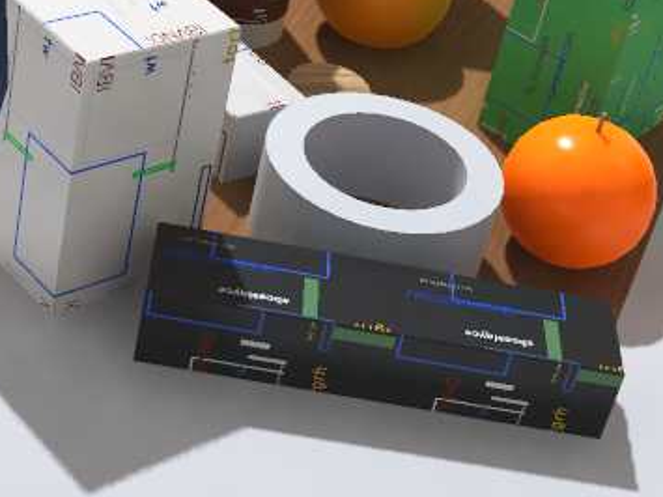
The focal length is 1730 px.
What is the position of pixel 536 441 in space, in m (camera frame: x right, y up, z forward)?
(0.086, -0.081, 0.721)

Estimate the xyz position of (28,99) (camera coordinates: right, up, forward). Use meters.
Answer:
(-0.120, 0.059, 0.687)

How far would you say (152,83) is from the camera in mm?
678

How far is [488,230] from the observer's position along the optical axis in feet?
2.539

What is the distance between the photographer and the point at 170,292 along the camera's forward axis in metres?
0.690

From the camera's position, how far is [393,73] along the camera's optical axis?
0.939 m

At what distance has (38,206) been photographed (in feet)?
2.311

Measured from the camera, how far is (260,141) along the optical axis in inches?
32.35

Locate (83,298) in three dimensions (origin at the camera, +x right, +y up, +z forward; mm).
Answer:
(-104, -21, 727)

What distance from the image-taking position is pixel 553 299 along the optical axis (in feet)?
2.424

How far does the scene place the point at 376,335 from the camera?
0.698 m

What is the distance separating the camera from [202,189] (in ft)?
2.421
